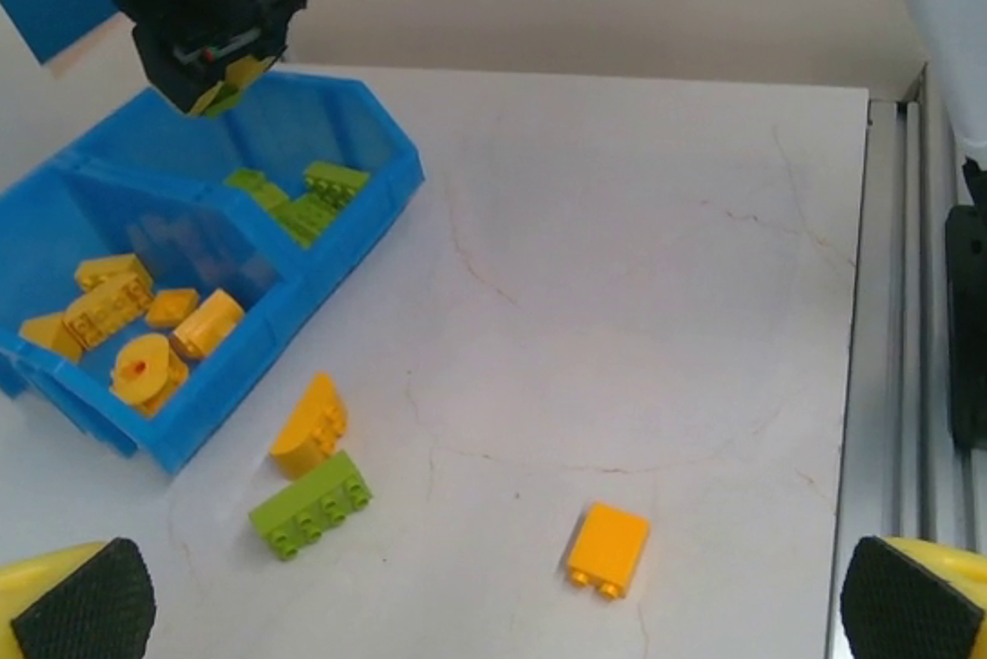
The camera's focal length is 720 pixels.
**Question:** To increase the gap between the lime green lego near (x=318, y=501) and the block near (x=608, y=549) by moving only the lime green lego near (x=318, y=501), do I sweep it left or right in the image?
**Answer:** left

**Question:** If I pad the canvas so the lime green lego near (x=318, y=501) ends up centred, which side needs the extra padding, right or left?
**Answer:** left

